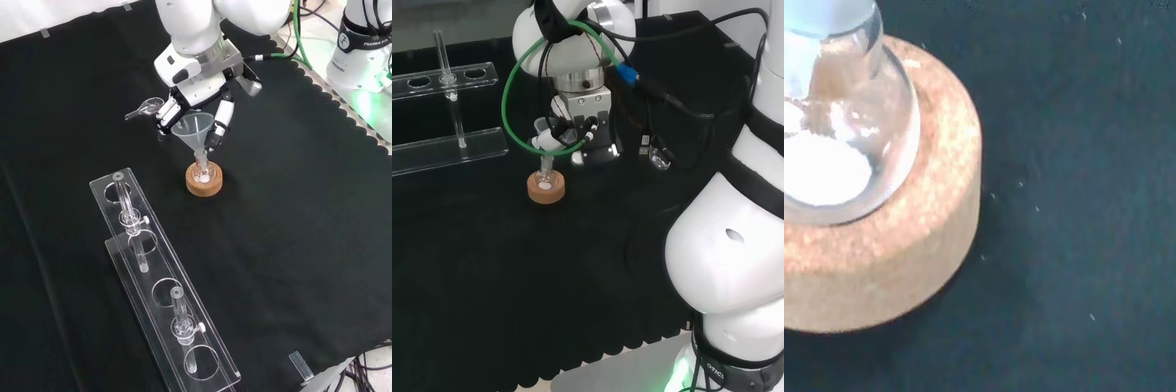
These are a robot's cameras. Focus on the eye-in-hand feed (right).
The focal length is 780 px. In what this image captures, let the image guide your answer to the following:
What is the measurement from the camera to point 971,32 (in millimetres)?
303

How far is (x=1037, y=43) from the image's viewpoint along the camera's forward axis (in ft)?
0.992

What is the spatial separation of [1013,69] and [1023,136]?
0.099 feet

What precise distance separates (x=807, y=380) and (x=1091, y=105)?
0.459 ft

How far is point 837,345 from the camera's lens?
9.41 inches

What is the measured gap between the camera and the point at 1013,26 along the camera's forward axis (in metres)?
0.306

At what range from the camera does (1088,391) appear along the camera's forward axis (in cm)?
23.8

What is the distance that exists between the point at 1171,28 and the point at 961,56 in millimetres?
83

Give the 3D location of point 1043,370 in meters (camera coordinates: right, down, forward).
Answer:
(0.019, 0.054, 0.241)

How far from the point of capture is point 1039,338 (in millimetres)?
246

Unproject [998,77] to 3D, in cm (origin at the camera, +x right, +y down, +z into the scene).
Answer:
(0.7, -4.4, 29.3)

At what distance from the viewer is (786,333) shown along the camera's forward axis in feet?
0.785

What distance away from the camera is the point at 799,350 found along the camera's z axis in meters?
0.237

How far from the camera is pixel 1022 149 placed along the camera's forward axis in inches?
10.98

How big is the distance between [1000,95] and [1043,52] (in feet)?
0.088

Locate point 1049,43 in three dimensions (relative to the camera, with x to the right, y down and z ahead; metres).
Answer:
(0.026, -0.059, 0.303)
